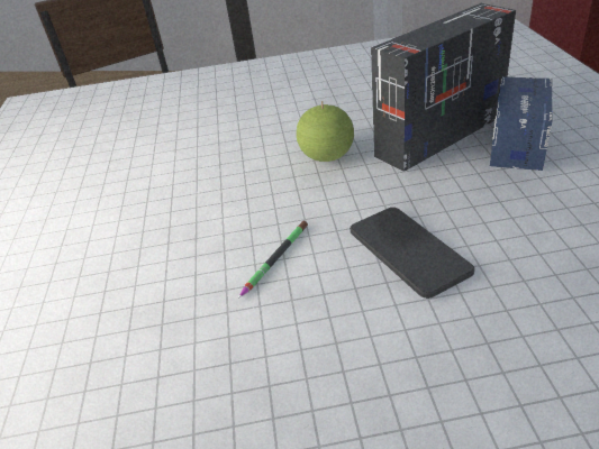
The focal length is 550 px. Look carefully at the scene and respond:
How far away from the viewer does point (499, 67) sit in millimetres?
752

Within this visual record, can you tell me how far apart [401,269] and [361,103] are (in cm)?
41.6

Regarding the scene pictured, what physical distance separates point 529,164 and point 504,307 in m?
0.252

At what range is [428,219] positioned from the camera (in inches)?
25.07

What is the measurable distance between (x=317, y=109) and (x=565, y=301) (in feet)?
1.282

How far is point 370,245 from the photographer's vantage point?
59.9 cm

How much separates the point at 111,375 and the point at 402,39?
0.504 m

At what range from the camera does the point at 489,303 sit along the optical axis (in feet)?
1.713

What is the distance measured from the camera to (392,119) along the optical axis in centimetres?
69.4

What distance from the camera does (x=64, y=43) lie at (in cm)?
215.0

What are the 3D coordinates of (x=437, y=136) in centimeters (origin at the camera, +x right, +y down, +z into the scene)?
(18.6, -11.9, 73.3)

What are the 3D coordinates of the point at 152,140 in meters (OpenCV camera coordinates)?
(-0.233, -0.132, 0.876)

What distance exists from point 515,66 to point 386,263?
1.844ft

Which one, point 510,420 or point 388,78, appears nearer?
point 510,420

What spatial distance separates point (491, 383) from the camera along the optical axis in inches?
17.77

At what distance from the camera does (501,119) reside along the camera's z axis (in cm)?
66.6

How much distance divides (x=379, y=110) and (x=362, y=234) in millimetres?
185

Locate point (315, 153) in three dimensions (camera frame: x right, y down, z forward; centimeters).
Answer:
(2.1, -9.5, 73.3)

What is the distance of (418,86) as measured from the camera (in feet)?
2.185
